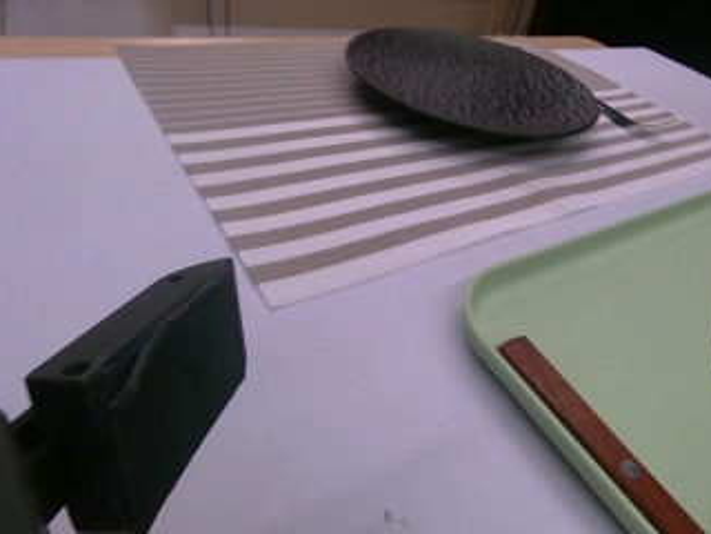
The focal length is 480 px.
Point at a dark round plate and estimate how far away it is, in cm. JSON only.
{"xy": [469, 81], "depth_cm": 41.9}
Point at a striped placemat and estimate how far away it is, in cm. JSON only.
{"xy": [347, 190], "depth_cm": 27.1}
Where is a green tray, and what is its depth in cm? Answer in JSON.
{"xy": [614, 299], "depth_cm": 24.2}
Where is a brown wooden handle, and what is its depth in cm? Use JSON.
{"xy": [596, 439], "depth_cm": 16.5}
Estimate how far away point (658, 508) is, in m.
0.151
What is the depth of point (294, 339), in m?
0.188
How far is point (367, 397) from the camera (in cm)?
17.6
